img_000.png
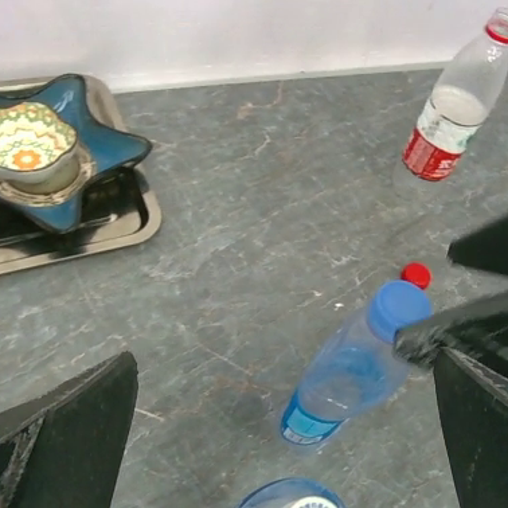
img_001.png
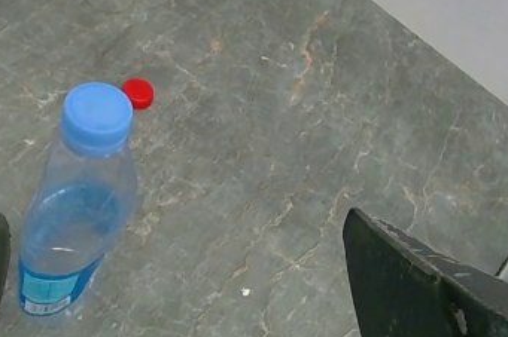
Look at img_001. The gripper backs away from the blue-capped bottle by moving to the right.
